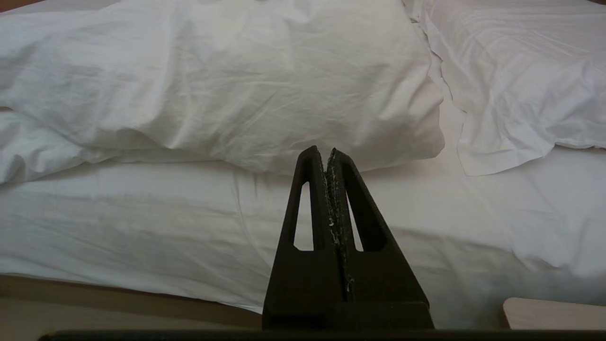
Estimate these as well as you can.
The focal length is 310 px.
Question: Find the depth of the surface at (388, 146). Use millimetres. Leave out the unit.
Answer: 326

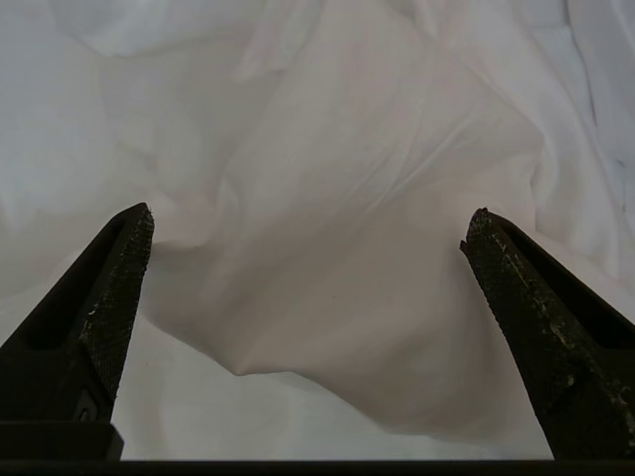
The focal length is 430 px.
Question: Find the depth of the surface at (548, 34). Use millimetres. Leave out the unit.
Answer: 358

